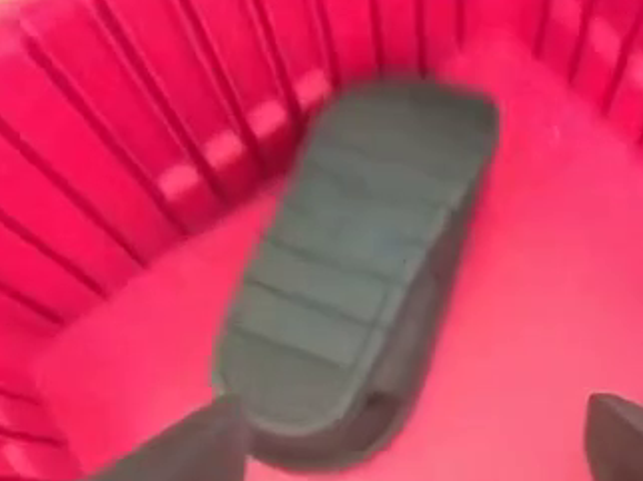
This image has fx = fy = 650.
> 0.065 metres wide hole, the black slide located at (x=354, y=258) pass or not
Nope.
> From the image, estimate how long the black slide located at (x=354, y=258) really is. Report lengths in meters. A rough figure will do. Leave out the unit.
0.21
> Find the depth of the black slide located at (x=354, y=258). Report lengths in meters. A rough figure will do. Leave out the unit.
0.31
